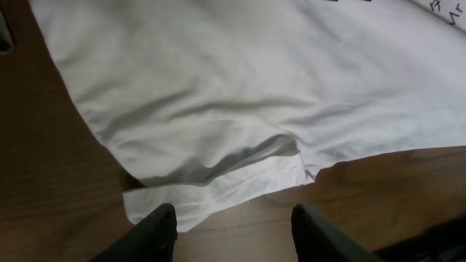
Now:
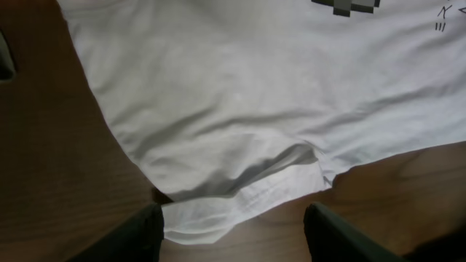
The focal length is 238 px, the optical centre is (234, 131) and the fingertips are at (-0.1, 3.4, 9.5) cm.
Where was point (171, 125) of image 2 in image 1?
[143, 106]
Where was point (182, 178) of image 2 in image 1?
[154, 163]
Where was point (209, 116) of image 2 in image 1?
[185, 99]
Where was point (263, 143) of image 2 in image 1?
[243, 131]
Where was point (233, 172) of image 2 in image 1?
[209, 160]
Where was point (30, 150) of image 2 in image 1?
[31, 127]
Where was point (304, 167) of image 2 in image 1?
[285, 158]
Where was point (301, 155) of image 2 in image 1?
[282, 146]
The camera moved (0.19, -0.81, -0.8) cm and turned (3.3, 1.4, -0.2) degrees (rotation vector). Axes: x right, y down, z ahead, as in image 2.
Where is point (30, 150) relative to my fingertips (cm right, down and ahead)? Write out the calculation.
In image 1: (31, 127)
Lens distortion: small
Without the rotation = (31, 127) rotated by (-3.3, -1.4, 0.2) degrees = (21, 140)
Parallax in y = 140 - 150 = -10 px
Pixels from centre = 140 - 131 = 9 px
Depth = (focal length × move down - pixels from centre × move ahead) / parallax = (238 × (-0.81) - 9 × (-0.8)) / (-10) = (-192.78 - (-7.2)) / (-10) = -185.58 / (-10) = 18.6 cm
Right of the camera ≈ -16.2 cm
Down from the camera ≈ 1.5 cm
From the fingertips = (right, down, depth) - fingertips = (-16.2, 1.5, 18.6) - (-0.1, 3.4, 9.5) = (-16.1, -1.9, 9.1) cm
Is that point where the fingertips would close? no
